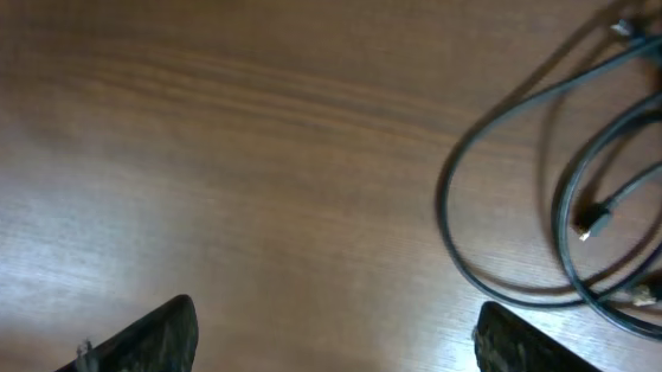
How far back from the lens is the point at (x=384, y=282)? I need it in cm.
roughly 30 cm
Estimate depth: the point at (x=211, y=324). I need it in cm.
roughly 33 cm
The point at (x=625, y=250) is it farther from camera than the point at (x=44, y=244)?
no
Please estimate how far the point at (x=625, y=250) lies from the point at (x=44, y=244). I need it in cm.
roughly 47 cm
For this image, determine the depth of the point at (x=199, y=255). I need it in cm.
roughly 32 cm
